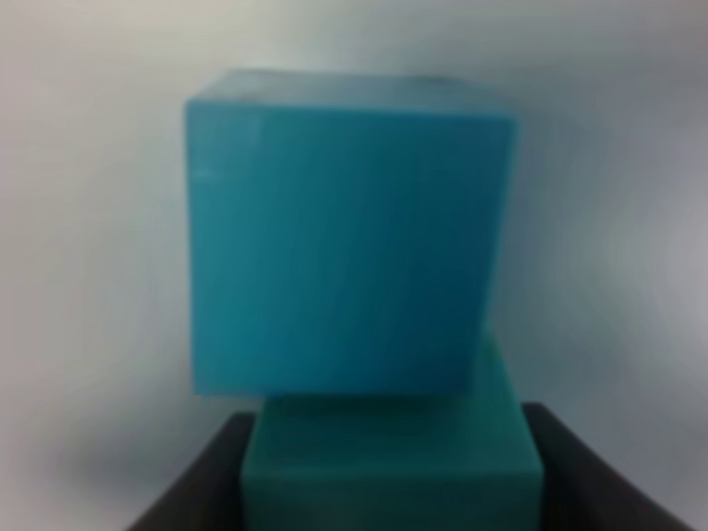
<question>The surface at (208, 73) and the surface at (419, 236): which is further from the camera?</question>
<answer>surface at (208, 73)</answer>
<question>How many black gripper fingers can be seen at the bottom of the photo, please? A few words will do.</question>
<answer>Two gripper fingers</answer>
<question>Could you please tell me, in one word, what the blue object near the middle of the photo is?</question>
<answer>Cube</answer>
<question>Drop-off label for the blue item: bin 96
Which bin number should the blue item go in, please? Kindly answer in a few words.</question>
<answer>Bin 96</answer>
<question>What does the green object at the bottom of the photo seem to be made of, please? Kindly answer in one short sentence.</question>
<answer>It seems to be made of smooth plastic.</answer>
